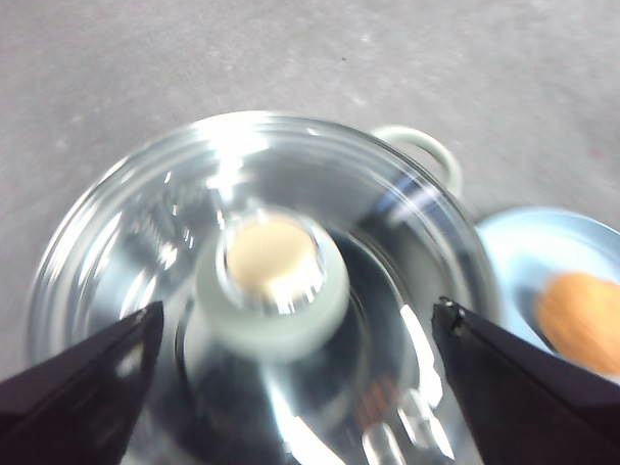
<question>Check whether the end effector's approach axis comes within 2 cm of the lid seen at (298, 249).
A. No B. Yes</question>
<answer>B</answer>
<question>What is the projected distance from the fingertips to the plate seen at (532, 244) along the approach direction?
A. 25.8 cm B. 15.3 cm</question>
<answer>A</answer>
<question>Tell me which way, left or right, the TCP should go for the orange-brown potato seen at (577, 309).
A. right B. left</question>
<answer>A</answer>
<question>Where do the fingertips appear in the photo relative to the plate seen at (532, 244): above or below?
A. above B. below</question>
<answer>B</answer>
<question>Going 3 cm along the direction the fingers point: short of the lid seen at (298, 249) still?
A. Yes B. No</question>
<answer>A</answer>
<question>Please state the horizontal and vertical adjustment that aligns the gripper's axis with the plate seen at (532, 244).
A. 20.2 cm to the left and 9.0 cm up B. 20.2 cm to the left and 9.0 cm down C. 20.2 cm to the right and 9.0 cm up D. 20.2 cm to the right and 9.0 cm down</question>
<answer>D</answer>
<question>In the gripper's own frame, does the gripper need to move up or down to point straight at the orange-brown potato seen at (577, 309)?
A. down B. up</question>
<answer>A</answer>
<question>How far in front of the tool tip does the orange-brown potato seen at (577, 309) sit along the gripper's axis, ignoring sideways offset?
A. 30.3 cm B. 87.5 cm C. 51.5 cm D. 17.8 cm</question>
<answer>D</answer>
